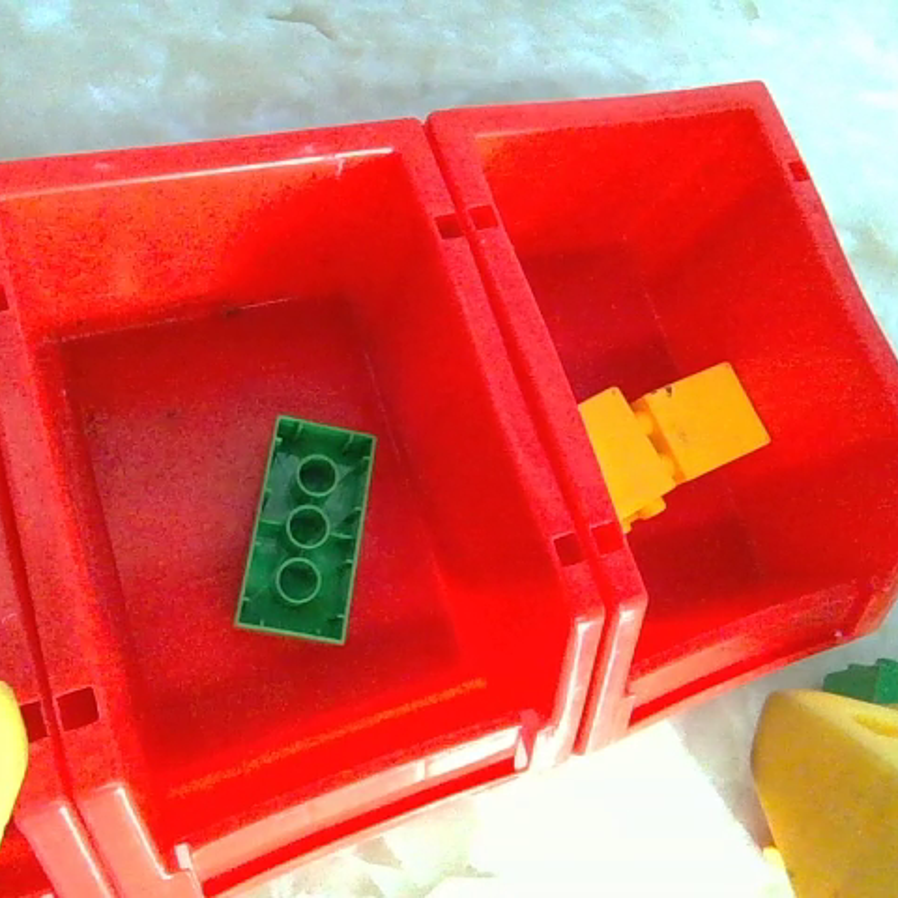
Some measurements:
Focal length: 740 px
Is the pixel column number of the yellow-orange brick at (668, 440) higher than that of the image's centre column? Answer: Yes
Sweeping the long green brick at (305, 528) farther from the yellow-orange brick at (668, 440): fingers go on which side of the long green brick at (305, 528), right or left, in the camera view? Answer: Right
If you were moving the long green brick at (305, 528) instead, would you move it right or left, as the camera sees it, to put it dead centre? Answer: Right
